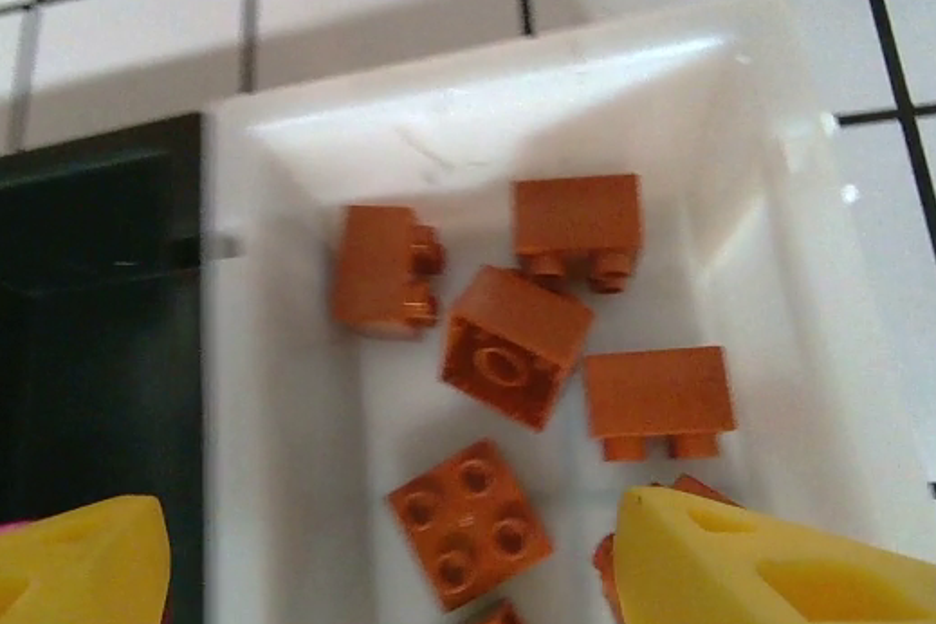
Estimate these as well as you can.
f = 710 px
> With respect to the gripper, is the white tray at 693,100 located on the left or on the right? Reply in plain English.
right
> How far vertically does the white tray sit from the gripper's forward line, in the gripper's own frame? Reply in plain English.
Nudge it 3.8cm up.
> What is the Euclidean distance from the gripper fingertips to the orange brick at 466,514? Reply in plain English.
9.1cm away.
> Approach-axis distance from fingertips to the white tray, please. Reply in plain English.
The white tray is 8.2cm ahead.
